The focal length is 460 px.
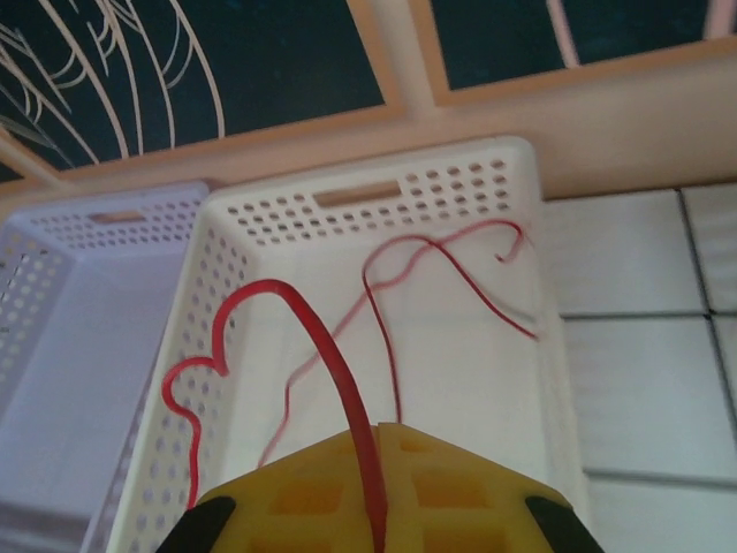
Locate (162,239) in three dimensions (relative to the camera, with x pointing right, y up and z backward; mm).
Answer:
(-204, 42, -450)

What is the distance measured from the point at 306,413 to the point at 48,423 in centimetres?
26.6

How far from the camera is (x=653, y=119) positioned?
0.290 metres

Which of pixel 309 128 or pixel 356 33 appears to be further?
pixel 309 128

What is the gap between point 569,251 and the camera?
1.088 ft

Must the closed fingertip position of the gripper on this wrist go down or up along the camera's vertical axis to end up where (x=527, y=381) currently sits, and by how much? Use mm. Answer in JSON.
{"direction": "down", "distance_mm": 32}

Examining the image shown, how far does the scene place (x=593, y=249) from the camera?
0.327 metres

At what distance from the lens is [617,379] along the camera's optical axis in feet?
0.930

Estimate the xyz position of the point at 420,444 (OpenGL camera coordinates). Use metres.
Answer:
(0.009, -0.029, -0.080)

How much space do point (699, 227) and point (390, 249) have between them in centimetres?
22.0

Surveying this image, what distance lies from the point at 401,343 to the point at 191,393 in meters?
0.155

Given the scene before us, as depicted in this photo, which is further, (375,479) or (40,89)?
(40,89)

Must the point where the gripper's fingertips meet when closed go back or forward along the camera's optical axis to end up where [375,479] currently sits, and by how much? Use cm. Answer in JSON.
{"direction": "back", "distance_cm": 2.6}

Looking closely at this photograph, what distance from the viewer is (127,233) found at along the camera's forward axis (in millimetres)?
453

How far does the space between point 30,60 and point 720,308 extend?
474 mm

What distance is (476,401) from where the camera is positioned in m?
0.303

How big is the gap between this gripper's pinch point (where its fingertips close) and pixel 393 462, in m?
0.021

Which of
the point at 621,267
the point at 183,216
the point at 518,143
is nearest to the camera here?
the point at 518,143

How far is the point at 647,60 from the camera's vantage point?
257 mm

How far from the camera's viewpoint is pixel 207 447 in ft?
1.081

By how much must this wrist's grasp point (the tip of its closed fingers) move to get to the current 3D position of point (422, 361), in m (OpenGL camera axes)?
(0.037, -0.023, -0.235)

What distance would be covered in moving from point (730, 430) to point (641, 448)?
0.047 meters

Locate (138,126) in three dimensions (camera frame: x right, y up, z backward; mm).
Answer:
(-175, 118, -344)

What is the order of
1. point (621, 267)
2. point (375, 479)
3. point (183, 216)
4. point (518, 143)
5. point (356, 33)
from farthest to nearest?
point (183, 216)
point (621, 267)
point (518, 143)
point (356, 33)
point (375, 479)

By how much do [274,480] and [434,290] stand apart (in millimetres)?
289

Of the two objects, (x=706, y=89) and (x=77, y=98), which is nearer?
(x=706, y=89)

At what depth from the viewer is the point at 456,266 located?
35.0 cm
